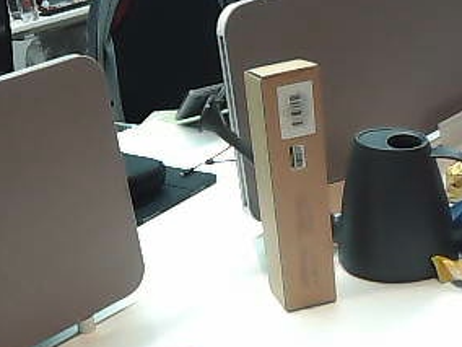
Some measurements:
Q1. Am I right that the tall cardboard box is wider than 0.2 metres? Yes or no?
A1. no

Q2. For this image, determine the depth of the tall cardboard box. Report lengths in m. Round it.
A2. 0.81 metres

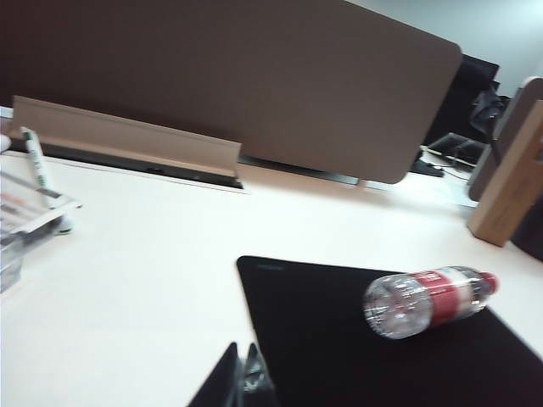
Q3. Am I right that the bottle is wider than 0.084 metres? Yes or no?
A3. no

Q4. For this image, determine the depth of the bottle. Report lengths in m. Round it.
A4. 0.39 metres

